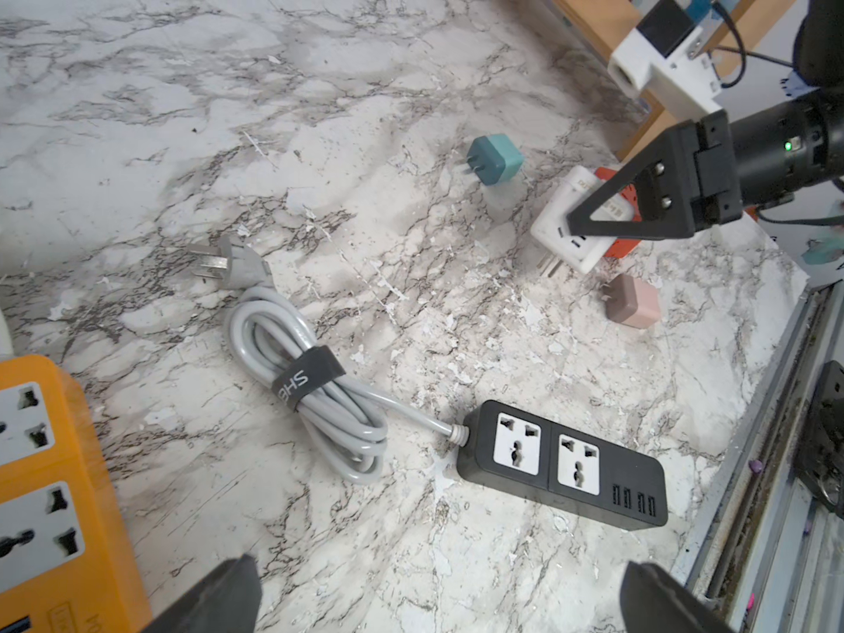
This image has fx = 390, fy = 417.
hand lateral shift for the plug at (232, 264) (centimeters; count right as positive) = -13
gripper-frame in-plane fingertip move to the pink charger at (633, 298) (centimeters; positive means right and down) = (19, 4)
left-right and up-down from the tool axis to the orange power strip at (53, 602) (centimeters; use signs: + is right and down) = (-16, 7)
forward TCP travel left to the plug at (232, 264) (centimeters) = 19
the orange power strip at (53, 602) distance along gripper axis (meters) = 0.04
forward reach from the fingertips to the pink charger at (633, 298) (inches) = 12
